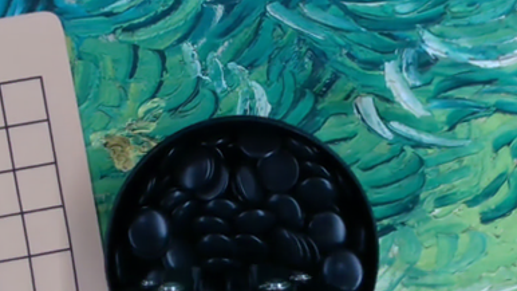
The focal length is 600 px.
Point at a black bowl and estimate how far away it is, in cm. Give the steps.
Location: (241, 196)
Opposite edges: (115, 203), (369, 209)
Apparent size = √((369 − 115)² + (209 − 203)²) = 254 px
Real size ≈ 12.2 cm
Depth = focal length × real size ÷ apparent size = 600 × 12.2 ÷ 254 = 28.8 cm
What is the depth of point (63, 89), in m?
0.334
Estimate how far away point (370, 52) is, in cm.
33.2
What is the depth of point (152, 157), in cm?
29.0
